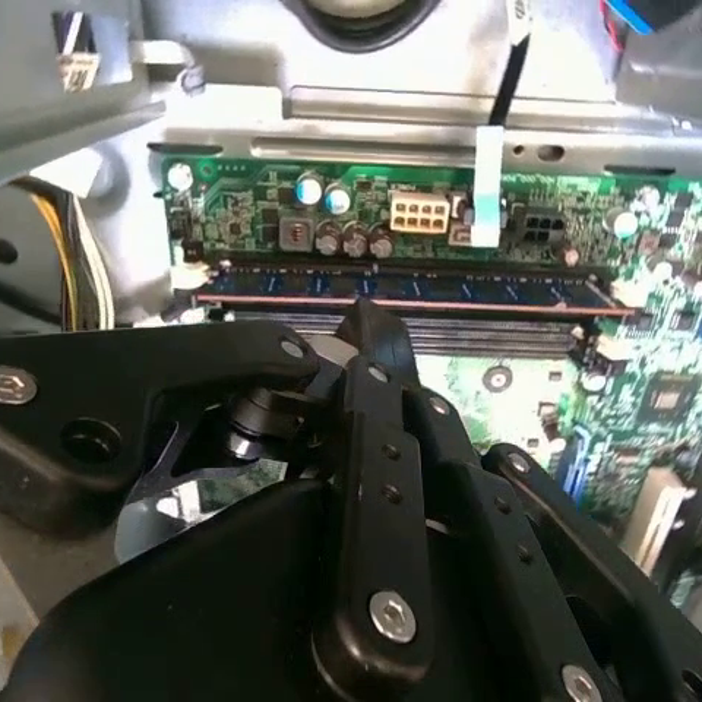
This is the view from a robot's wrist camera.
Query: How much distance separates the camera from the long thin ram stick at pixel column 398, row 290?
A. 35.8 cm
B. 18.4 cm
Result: B
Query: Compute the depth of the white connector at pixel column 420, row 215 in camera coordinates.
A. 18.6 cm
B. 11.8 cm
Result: A
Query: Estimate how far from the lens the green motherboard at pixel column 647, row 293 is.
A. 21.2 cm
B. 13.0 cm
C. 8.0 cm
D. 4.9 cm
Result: A
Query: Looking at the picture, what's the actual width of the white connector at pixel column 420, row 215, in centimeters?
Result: 1.3 cm
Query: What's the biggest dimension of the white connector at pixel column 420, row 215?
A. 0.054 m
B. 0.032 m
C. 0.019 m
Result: C
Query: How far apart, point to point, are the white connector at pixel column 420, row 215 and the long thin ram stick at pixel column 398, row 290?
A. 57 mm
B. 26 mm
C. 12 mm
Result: B
